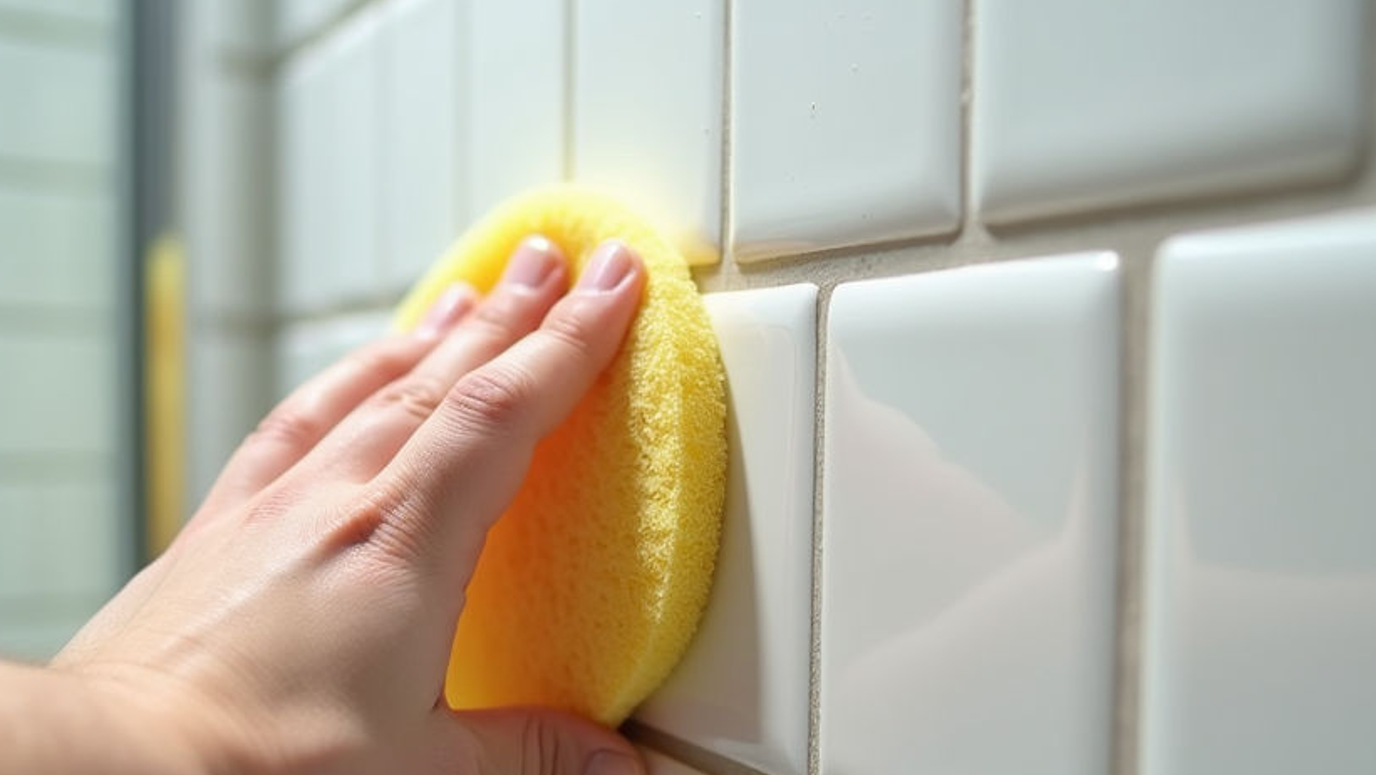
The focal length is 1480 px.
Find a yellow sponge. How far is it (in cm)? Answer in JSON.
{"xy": [597, 488], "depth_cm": 33.2}
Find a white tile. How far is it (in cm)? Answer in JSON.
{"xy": [972, 561], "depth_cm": 26.6}
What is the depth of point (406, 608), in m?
0.321
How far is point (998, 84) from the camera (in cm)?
26.0
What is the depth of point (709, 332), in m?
0.327
